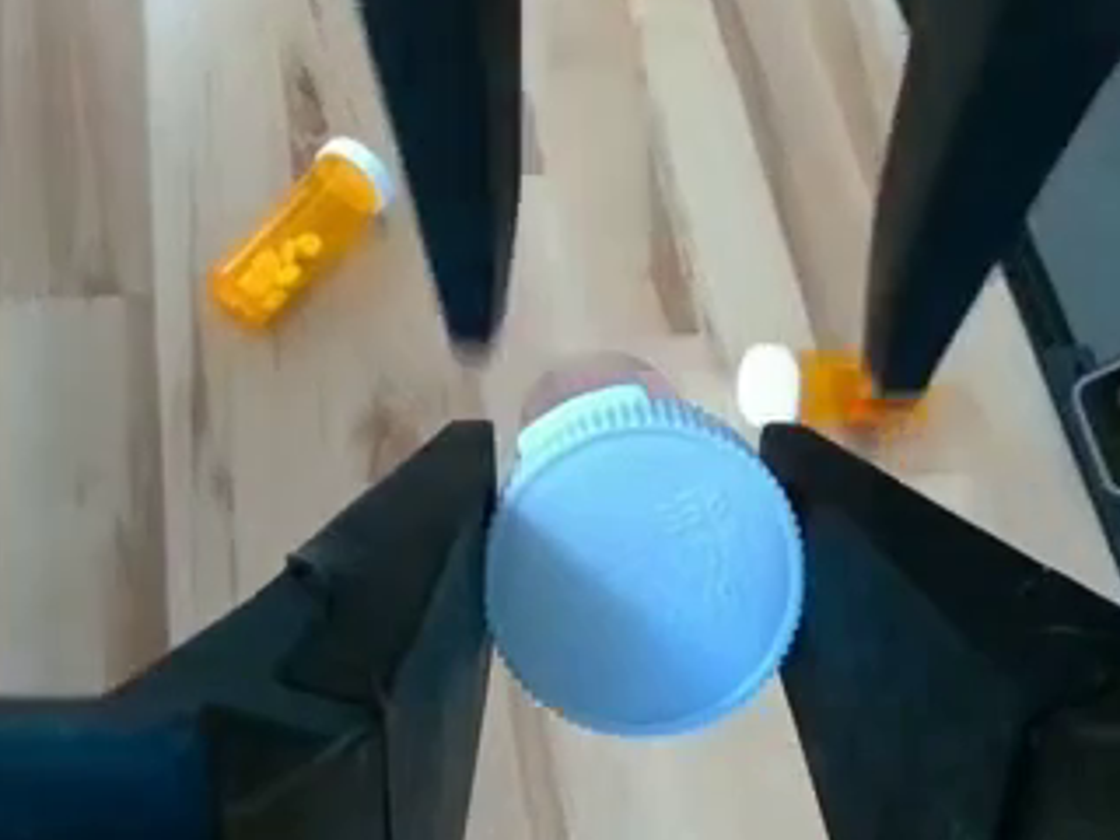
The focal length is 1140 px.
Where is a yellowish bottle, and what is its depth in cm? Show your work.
Location: (337, 201)
Edges: (232, 317), (376, 154)
Span in pixels = √((376 − 232)² + (317 − 154)²) = 217 px
True span ≈ 6.6 cm
Depth = focal length × true span / span in pixels = 1140 × 6.6 / 217 = 34.7 cm
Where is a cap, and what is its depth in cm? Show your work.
Location: (649, 572)
Edges: (595, 730), (697, 410)
Span in pixels = √((697 − 595)² + (730 − 410)²) = 336 px
True span ≈ 2.6 cm
Depth = focal length × true span / span in pixels = 1140 × 2.6 / 336 = 8.8 cm
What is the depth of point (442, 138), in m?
0.09
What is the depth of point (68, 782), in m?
0.03
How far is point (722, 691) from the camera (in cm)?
8.8
